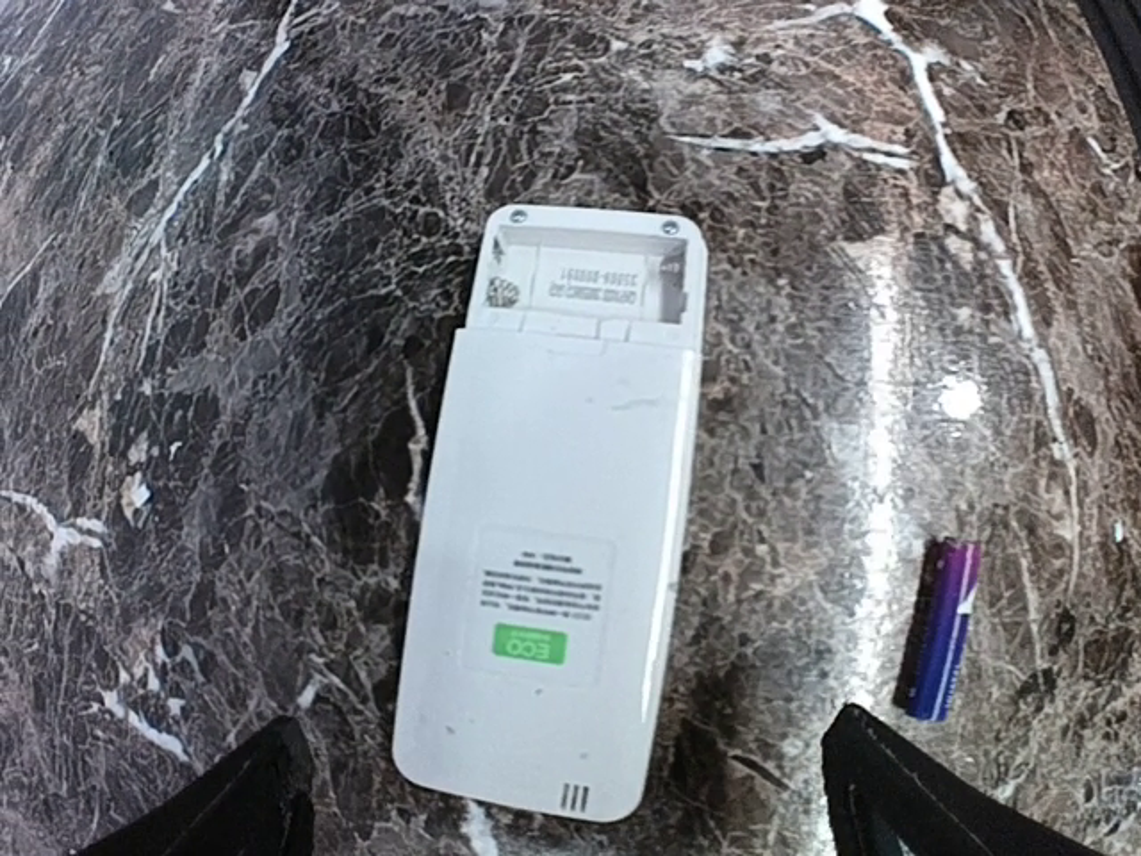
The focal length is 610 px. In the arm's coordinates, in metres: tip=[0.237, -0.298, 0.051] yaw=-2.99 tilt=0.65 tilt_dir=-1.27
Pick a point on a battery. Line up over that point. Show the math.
Battery: pixel (956, 569)
Where the gripper would land: (582, 723)
Offset right in the image ≈ 0.087 m
Offset up in the image ≈ 0.026 m
Image right, in the arm's axes = (cos(yaw), sin(yaw)) = (cos(-2.99), sin(-2.99)) = (-0.989, -0.151)
Image up, in the arm's axes = (-sin(yaw), cos(yaw)) = (0.151, -0.989)
Move = offset right * image right + offset up * image up = 0.087 * (-0.989, -0.151) + 0.026 * (0.151, -0.989) = (-0.082, -0.039) m
Target = tip + move = (0.237, -0.298) + (-0.082, -0.039) = (0.155, -0.337) m
Length of the move = sqrt((-0.082)^2 + (-0.039)^2) = 0.091 m
Already lined up (within 0.02 m)? 0.091 >= 0.02, so no
